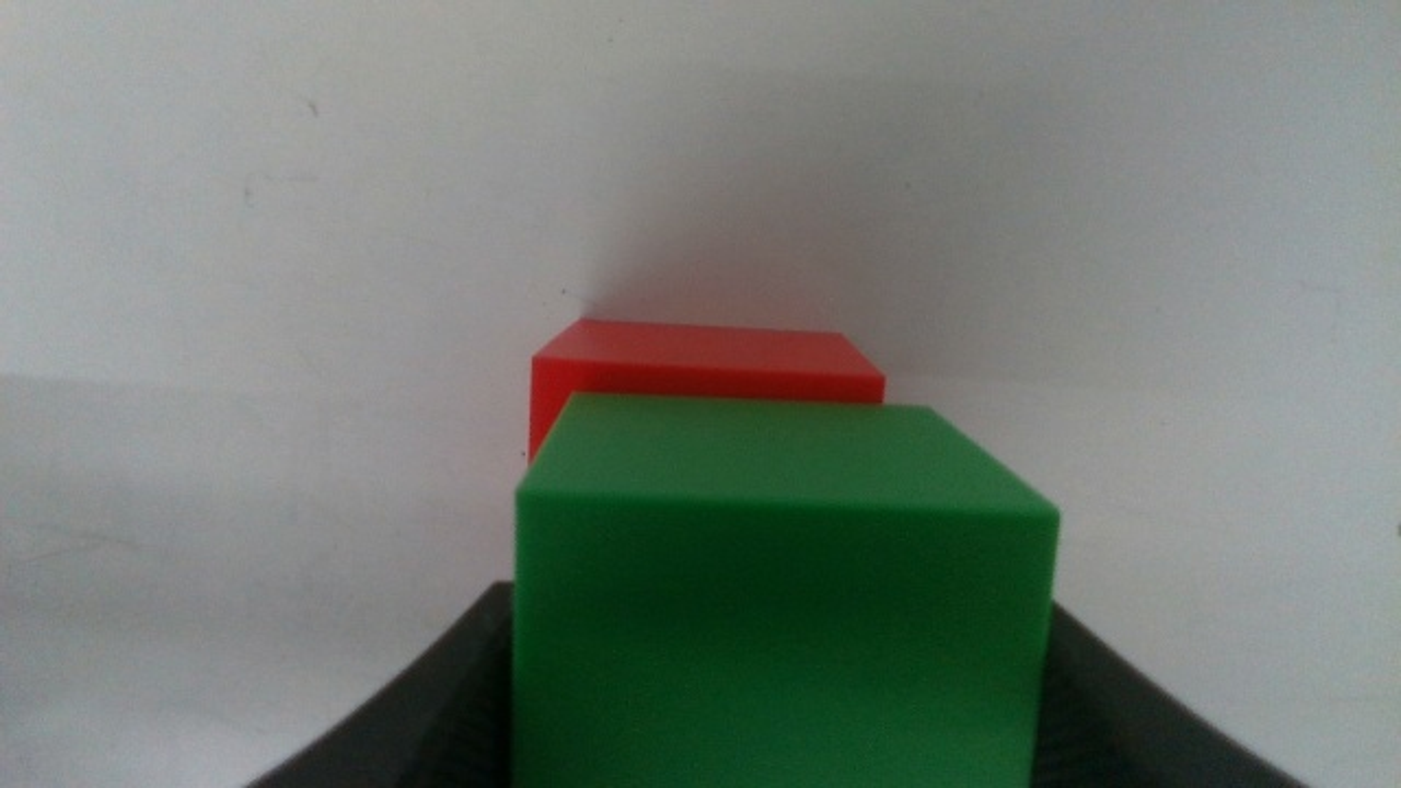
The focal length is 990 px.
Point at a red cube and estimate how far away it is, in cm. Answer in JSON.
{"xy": [705, 364], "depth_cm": 16.0}
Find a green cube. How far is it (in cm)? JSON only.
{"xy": [782, 589], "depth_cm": 10.1}
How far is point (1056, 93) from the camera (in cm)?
17.6
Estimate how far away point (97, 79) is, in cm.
18.0
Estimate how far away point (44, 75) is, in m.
0.18
